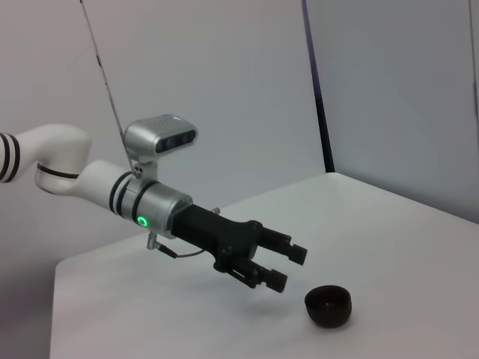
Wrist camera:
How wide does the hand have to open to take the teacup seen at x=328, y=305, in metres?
Around 0.048 m.
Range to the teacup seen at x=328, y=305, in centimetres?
Around 51.1 cm.
